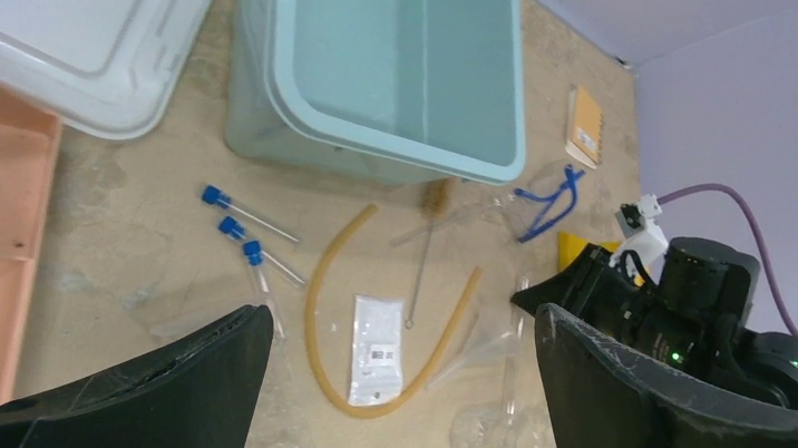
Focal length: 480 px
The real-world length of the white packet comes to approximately 4 inches.
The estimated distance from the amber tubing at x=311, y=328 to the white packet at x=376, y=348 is 3 inches.
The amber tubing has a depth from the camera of 16 inches.
